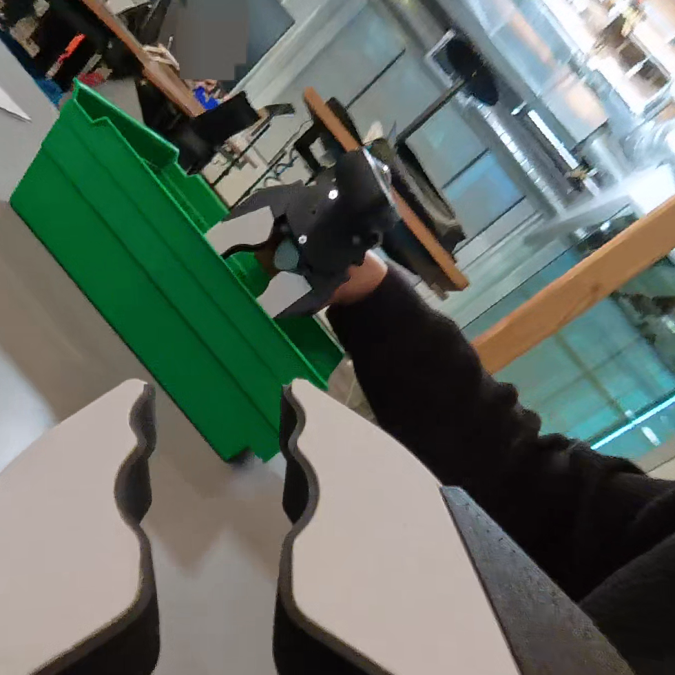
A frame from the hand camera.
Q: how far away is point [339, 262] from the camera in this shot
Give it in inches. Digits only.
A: 18.3
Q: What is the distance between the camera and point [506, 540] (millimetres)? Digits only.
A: 85
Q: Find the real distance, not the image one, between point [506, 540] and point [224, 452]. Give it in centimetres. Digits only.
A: 35.1
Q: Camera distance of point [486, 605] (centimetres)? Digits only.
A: 7.3
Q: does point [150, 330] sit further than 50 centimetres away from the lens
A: no
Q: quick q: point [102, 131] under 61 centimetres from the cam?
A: yes
